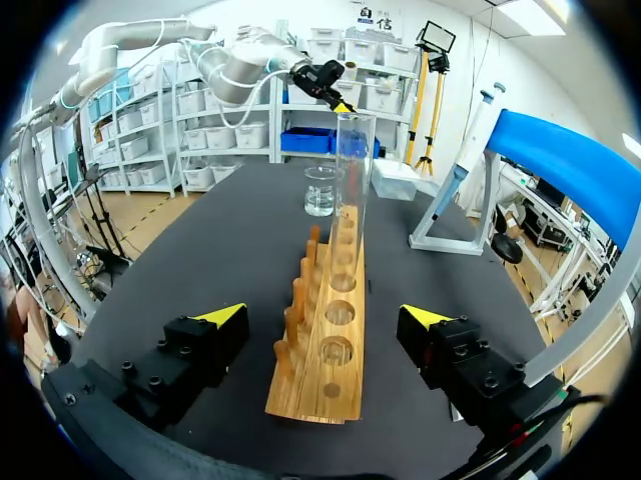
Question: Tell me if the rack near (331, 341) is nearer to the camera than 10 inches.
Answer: Yep.

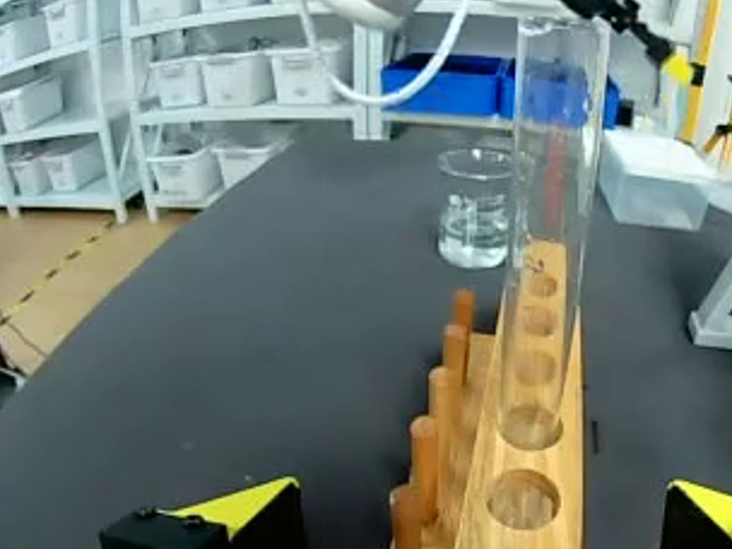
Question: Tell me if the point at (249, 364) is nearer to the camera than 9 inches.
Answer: Nope.

